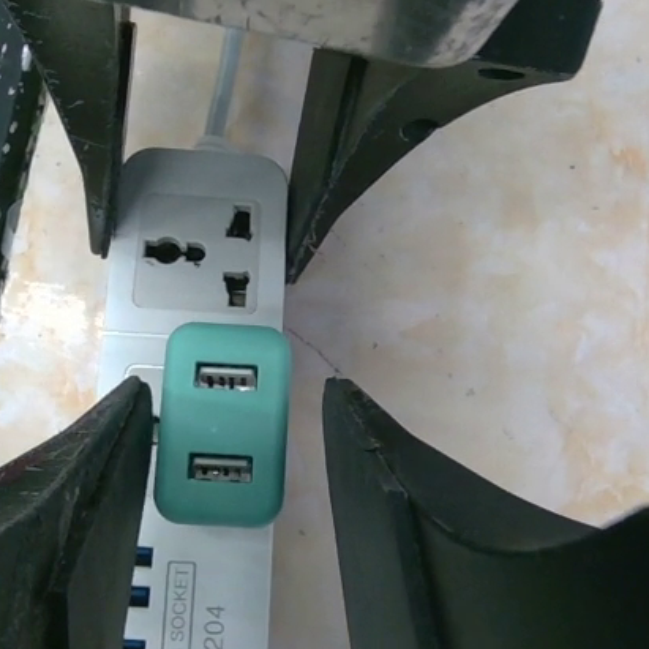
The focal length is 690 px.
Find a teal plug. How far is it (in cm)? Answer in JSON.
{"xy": [226, 360], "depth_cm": 13.4}
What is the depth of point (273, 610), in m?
0.208
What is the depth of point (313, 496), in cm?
21.5
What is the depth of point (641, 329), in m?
0.234
